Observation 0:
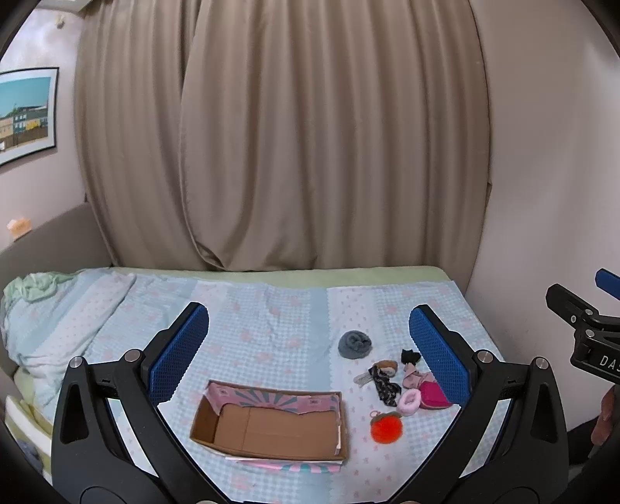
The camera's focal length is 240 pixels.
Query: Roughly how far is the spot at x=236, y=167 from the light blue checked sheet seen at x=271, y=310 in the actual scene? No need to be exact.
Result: around 57 cm
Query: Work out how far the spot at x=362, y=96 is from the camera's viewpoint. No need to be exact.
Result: around 78 cm
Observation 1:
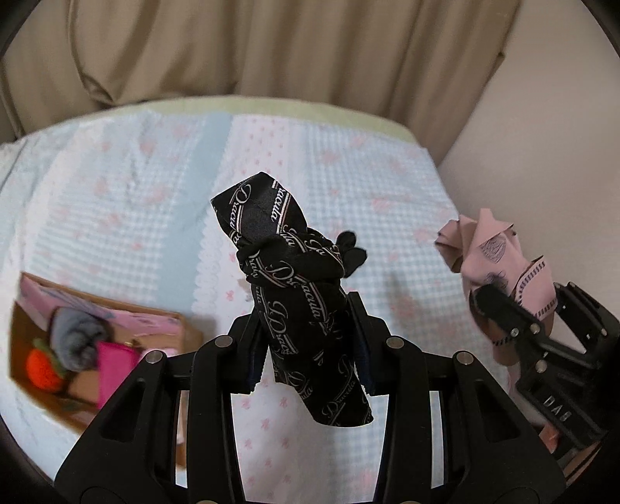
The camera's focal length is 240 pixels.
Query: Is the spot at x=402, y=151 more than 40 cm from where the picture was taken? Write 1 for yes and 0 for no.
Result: 1
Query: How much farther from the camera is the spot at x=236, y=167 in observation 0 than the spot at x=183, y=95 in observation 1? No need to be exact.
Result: 30 cm
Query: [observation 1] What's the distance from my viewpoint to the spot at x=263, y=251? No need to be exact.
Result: around 10 cm
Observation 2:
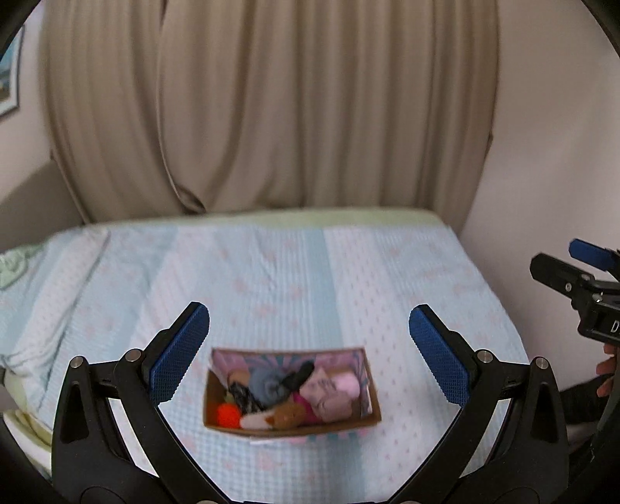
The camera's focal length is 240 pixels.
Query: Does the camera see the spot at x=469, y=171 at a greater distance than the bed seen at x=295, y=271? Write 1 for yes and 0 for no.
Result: 1
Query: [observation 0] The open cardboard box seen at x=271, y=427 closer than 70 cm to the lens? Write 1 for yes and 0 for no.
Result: 1
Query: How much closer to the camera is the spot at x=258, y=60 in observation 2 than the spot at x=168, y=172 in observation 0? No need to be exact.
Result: 23 cm
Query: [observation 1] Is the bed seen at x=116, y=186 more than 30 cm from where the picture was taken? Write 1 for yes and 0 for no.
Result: 1
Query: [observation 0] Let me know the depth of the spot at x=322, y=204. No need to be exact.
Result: around 98 cm
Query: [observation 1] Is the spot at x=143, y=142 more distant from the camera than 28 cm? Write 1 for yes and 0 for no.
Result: 1
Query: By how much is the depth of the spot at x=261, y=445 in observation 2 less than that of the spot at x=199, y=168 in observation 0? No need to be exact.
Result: 45 cm
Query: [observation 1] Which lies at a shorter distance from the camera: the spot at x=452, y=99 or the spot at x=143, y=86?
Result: the spot at x=143, y=86
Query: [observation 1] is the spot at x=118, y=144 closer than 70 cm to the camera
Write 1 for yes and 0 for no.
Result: 1
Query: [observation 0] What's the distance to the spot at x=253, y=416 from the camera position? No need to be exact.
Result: around 48 cm
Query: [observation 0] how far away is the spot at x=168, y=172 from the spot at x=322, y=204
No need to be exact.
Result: around 66 cm
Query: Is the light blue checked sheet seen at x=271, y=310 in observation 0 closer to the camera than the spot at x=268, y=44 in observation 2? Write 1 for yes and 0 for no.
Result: 0
